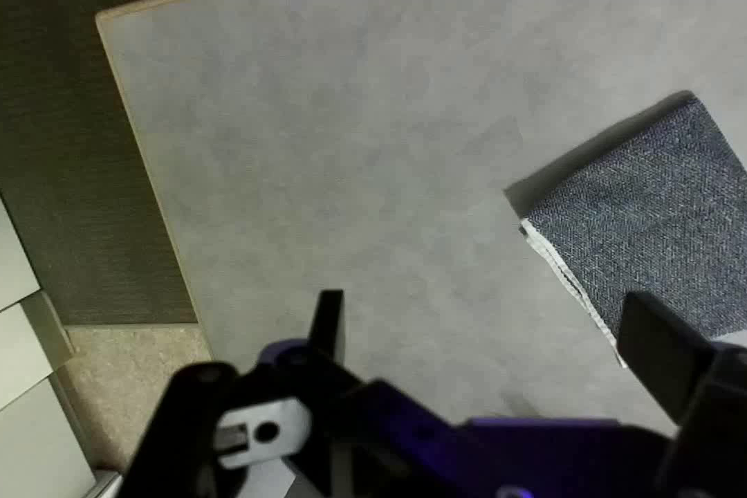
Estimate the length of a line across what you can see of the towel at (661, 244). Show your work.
Physical size ≈ 26.6 cm
Edge pixels: (593, 138), (720, 335)
Size in pixels = √((720 - 593)² + (335 - 138)²) = 234 px
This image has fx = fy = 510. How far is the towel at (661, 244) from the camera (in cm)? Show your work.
Depth = focal length · physical size / size in pixels = 510 · 26.6 / 234 = 58.0 cm
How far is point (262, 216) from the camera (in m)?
0.697
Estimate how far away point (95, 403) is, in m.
2.060
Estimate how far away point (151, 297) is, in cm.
175.2
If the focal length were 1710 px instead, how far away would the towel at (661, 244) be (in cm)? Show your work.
Depth = focal length · physical size / size in pixels = 1710 · 26.6 / 234 = 194.4 cm
